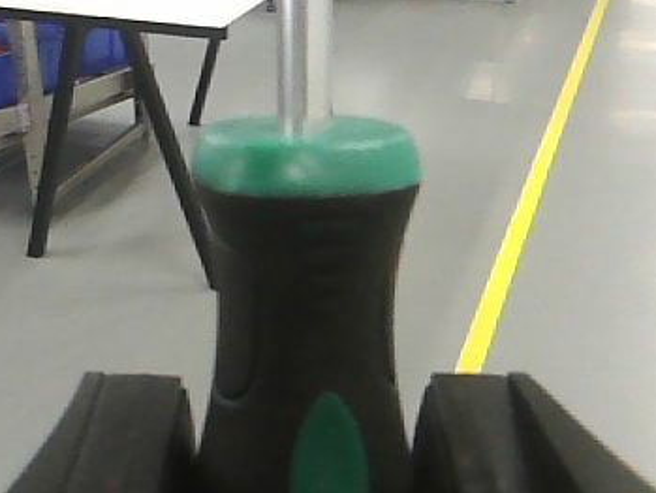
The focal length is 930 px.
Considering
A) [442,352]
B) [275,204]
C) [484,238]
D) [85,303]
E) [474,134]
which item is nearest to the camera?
[275,204]

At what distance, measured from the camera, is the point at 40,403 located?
1.886 meters

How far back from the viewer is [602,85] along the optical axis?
3.596 meters

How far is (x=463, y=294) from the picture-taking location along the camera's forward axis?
89.32 inches

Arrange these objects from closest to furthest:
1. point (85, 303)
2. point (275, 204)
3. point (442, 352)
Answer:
point (275, 204)
point (442, 352)
point (85, 303)

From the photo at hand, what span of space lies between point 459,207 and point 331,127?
2.587 metres

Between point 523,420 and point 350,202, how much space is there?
0.029 metres

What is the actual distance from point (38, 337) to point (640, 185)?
1.783 meters

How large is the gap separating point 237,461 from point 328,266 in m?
0.023

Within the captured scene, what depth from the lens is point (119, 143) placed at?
2895mm

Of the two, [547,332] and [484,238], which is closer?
[547,332]

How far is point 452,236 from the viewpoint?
2520mm

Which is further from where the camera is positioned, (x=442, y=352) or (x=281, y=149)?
(x=442, y=352)

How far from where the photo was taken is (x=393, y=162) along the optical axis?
3.84 inches

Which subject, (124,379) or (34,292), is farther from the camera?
(34,292)

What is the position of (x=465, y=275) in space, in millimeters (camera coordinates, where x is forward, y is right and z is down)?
(2347, 343, 73)

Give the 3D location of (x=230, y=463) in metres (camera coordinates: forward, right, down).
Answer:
(0.100, -0.010, 0.023)

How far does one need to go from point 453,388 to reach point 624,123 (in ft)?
10.946

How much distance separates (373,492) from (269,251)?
28 millimetres

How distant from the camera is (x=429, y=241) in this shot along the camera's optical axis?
2.487 metres

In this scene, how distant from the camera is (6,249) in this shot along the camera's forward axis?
243.2 cm

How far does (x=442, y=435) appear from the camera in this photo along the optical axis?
0.324 feet

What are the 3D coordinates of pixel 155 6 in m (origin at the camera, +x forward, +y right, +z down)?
(1.994, -0.376, -0.522)
